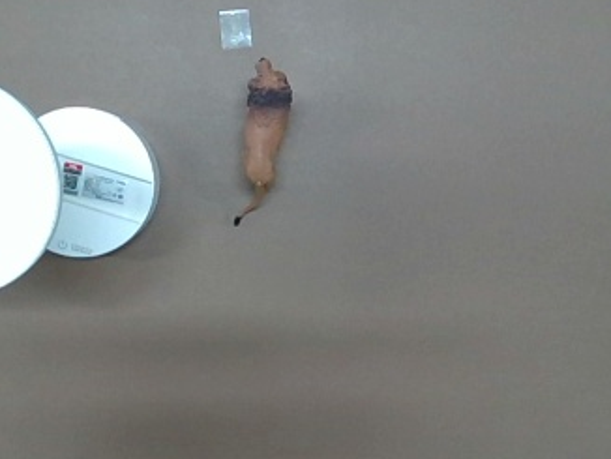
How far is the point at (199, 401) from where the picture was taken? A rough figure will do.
Depth: 61 centimeters.
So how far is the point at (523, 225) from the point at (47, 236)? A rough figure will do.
Approximately 40 centimeters.
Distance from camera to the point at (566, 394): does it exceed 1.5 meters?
No
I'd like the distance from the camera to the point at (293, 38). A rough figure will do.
59 centimeters.
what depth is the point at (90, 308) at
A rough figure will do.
It's 60 centimeters away.
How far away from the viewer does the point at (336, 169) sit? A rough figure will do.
Around 60 centimeters.
